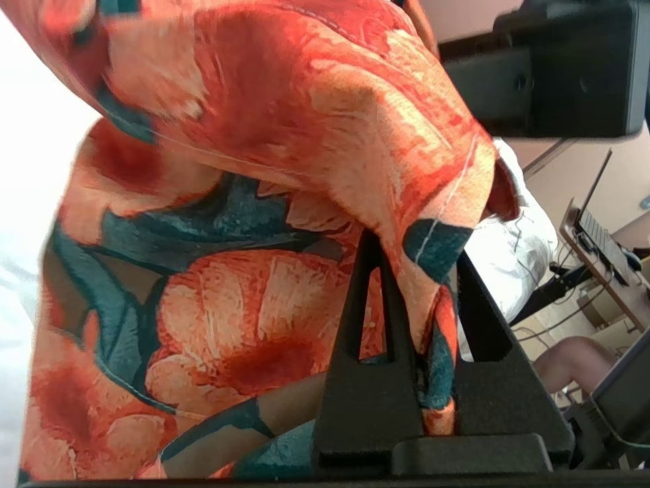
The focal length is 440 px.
> Of the point at (x=28, y=323) and the point at (x=19, y=104), which has the smaller depth?
A: the point at (x=28, y=323)
B: the point at (x=19, y=104)
A
> Camera-to-point at (x=15, y=111) range?
A: 512 millimetres
B: 1006 millimetres
C: 260 millimetres
D: 1979 millimetres
A
> Estimate depth: the point at (x=5, y=400).
A: 189 millimetres
B: 361 millimetres
B
> Tell me the distance between the camera and the point at (x=42, y=170).
A: 2076 millimetres
B: 494 millimetres
C: 241 millimetres
D: 1012 millimetres
B
> Depth estimate for the point at (x=8, y=444), please.
A: 163 millimetres
B: 76 millimetres
C: 349 millimetres
C
